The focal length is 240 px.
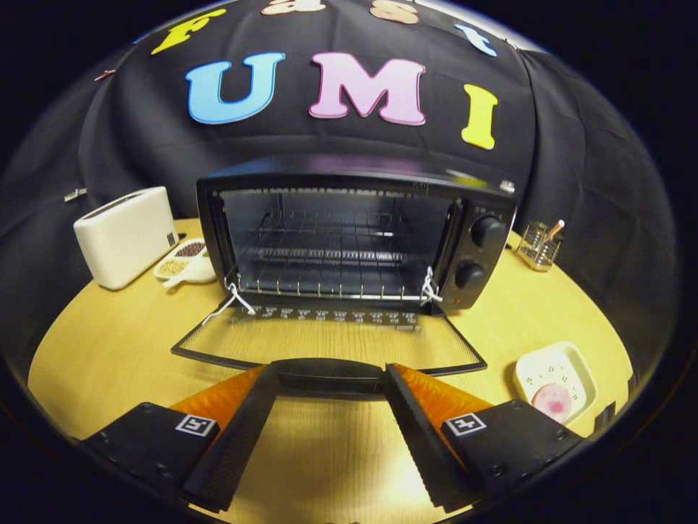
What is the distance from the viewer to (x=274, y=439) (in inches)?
5.52

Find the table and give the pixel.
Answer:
(105, 348)

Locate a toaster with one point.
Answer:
(125, 235)

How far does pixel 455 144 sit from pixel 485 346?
2.360 ft

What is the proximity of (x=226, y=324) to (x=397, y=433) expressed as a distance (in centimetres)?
23.7

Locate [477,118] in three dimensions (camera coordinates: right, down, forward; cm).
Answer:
(46.3, -58.2, 59.3)

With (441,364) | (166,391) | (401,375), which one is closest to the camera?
(401,375)

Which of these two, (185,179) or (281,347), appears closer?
(281,347)

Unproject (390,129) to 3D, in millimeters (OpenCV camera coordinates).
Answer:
(134, -457, 609)

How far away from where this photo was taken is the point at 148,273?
320mm

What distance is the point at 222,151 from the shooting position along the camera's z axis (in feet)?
1.857

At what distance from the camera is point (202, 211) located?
0.667 ft

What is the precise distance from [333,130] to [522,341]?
0.718 meters

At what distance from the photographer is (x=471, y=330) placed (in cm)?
28.9

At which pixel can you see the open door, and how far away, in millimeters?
(329, 342), 253 millimeters

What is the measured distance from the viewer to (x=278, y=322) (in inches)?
10.61

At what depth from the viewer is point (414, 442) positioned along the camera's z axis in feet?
0.227

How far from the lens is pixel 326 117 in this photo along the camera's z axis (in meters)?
0.566

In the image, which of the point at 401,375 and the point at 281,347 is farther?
the point at 281,347

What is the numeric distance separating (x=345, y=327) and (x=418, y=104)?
0.751m

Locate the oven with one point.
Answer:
(352,233)

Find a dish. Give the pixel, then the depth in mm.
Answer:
(182, 259), 338 mm

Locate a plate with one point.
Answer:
(568, 364)
